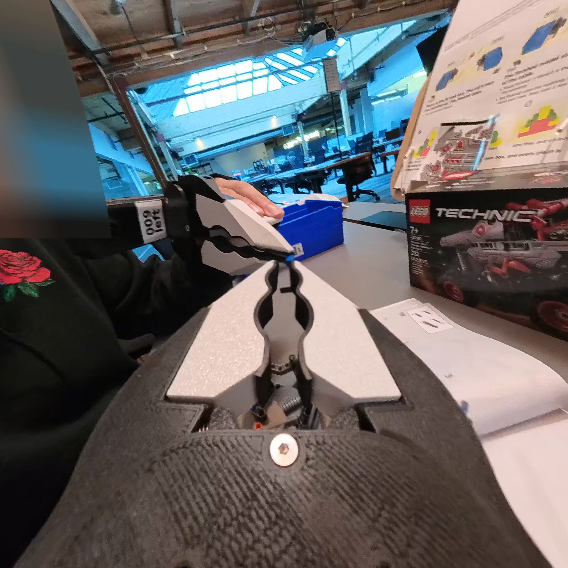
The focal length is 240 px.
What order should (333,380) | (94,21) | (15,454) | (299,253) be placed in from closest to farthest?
1. (333,380)
2. (15,454)
3. (299,253)
4. (94,21)

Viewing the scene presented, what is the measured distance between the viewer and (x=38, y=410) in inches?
8.82

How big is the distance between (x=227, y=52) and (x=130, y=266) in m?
5.78

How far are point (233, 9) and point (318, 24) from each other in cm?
144.7

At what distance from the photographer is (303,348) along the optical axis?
0.08 metres

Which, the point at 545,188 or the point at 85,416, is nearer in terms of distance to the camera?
the point at 545,188

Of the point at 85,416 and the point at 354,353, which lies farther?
the point at 85,416

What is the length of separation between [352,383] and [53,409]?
0.31 metres

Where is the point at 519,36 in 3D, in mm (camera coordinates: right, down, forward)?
(308, -323, 311)

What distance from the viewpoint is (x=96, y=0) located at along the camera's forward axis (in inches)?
119.34

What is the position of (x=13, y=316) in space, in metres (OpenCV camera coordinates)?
(-0.269, 0.033, 0.237)

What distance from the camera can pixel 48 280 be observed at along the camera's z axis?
27.8 cm

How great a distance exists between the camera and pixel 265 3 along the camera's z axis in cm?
409.3

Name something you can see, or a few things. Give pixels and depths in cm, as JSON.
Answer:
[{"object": "printed cardboard sign", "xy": [491, 92], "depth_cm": 33.8}]

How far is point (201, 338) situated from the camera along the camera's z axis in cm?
8.1

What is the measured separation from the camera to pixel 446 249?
0.946 feet

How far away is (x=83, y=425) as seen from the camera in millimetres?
247
